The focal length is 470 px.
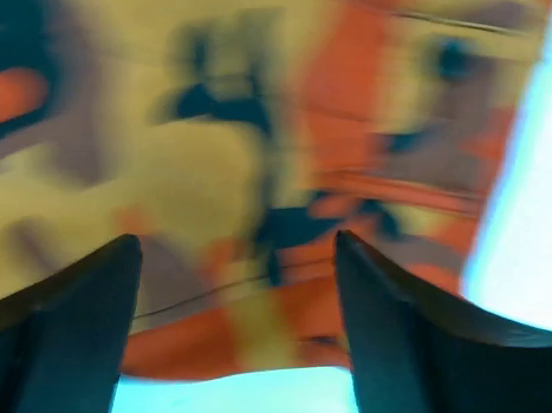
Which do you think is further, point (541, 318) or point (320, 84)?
point (541, 318)

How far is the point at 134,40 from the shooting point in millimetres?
185

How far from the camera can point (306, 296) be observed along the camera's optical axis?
22.1 centimetres

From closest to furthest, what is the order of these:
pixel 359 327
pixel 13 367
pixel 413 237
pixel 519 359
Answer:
1. pixel 519 359
2. pixel 13 367
3. pixel 359 327
4. pixel 413 237

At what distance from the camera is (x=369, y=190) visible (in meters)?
0.209

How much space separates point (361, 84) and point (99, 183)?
122 millimetres

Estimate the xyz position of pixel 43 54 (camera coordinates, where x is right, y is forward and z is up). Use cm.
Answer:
(-9.6, 18.4, 6.3)

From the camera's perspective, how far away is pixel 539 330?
0.250ft

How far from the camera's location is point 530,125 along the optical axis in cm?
20.5

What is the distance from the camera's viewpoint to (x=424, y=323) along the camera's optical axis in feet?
0.257

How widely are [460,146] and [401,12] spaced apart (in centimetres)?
6.3

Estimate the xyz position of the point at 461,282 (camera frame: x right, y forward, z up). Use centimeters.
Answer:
(8.6, 22.4, -3.5)

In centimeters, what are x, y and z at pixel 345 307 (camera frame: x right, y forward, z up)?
(2.0, 13.5, -2.9)

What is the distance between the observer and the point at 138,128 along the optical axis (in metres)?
0.200

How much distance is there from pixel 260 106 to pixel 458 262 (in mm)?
116

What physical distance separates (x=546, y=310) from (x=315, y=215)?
12.1cm

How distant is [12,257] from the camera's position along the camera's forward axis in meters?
0.211

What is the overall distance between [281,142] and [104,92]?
7.8cm

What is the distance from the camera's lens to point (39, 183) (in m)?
0.204

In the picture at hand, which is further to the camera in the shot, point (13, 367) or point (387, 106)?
point (387, 106)

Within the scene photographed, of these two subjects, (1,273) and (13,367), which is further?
(1,273)

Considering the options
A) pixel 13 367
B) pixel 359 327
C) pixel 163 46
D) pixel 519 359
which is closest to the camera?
pixel 519 359

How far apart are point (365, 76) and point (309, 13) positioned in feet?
0.113
